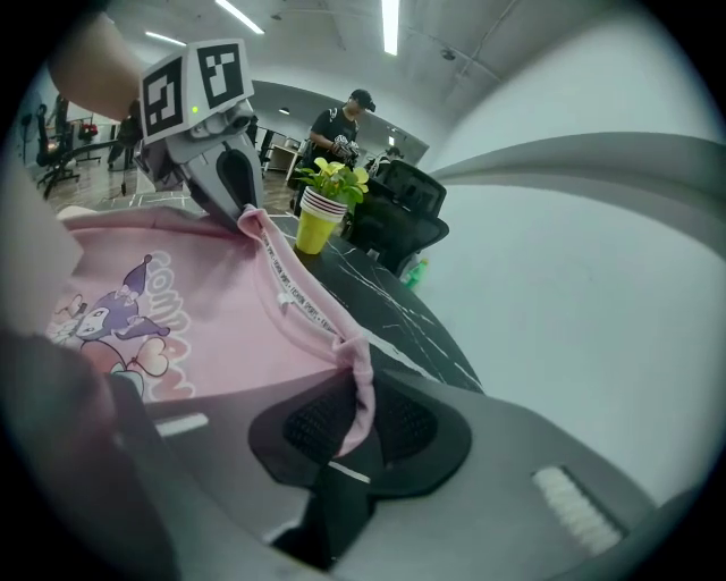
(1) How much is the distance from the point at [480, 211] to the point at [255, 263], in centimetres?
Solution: 128.2 cm
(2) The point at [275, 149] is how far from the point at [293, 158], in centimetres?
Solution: 51.1 cm
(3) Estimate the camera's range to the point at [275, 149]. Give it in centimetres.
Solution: 316.7 cm
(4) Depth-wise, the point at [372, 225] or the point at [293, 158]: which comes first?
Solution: The point at [372, 225]
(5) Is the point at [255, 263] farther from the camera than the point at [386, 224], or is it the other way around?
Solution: The point at [386, 224]
